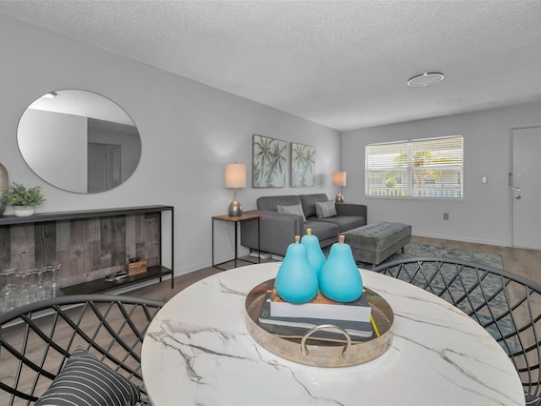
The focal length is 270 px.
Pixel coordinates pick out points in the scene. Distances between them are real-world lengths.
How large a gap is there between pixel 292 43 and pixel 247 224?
222 cm

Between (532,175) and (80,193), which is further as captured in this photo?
(532,175)

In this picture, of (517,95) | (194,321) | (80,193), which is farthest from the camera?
(517,95)

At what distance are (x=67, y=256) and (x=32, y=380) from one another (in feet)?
3.50

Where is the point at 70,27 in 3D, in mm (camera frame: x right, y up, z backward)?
(-1594, 1404, -2161)

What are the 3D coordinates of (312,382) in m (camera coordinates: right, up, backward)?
(0.09, -0.36, -0.55)

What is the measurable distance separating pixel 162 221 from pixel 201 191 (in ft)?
2.00

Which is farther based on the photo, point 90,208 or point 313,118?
point 313,118

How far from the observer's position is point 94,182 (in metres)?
2.43

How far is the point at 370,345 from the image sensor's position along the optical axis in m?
0.61

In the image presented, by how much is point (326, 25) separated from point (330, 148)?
12.7 feet

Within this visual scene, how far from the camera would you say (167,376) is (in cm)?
56

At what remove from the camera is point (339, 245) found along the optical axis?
2.56 feet

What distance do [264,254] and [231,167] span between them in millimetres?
1335

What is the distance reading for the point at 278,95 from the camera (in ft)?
12.5

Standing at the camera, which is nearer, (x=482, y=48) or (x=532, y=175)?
(x=482, y=48)

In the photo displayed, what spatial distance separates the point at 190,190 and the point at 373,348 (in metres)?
2.89

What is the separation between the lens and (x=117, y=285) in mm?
2357

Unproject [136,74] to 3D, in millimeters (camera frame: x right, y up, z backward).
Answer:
(-1340, 1283, -2708)

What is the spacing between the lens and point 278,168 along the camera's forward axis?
4476mm

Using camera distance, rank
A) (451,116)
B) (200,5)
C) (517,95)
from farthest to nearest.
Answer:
(451,116)
(517,95)
(200,5)

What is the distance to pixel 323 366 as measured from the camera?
60 centimetres

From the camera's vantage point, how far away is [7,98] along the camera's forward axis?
201 centimetres
